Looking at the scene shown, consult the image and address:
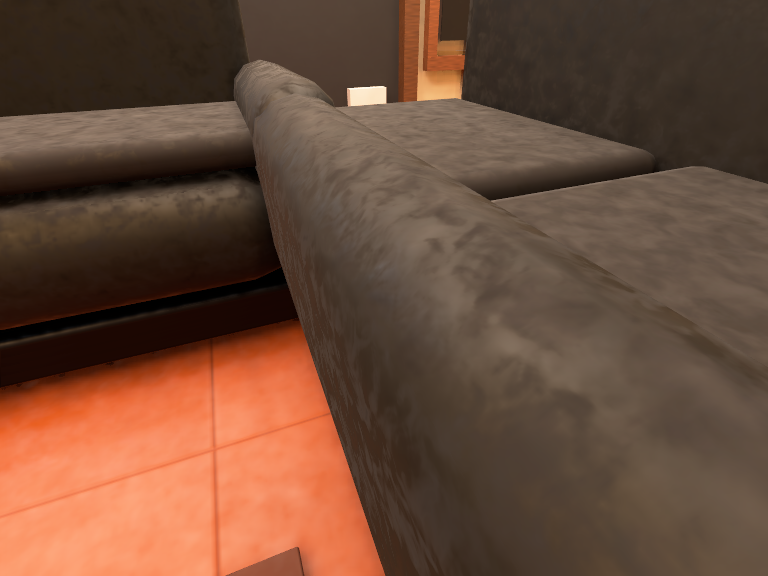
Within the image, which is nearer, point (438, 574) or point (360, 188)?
point (438, 574)

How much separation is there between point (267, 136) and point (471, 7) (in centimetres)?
105.8

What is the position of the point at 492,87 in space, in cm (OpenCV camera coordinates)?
(38.3, -70.8, 138.2)

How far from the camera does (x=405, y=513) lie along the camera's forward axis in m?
0.283

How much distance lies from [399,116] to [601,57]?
0.556 m

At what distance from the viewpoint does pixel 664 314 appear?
0.793 feet

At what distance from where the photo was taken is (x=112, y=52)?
4.640 feet

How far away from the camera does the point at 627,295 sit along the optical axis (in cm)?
25.6

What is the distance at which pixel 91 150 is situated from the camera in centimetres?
96.5

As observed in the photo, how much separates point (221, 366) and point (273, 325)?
0.225 m

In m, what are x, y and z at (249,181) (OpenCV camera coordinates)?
(-0.383, -0.303, 1.115)

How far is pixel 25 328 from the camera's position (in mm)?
1090

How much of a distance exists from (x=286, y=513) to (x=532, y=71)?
1.366 metres

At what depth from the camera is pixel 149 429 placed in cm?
101.0

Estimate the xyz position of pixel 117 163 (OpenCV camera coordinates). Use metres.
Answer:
(-0.668, -0.312, 0.981)

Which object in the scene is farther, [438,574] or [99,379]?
[99,379]

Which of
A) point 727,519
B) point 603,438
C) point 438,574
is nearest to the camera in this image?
point 727,519

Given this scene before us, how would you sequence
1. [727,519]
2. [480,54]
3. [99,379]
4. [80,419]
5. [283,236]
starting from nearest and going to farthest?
[727,519]
[283,236]
[80,419]
[99,379]
[480,54]

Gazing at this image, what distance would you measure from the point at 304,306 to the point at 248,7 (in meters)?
2.808

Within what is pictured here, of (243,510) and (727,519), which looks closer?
(727,519)

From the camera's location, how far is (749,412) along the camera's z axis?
16.7cm

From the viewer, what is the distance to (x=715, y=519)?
0.467 ft

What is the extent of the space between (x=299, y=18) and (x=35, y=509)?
302.2cm
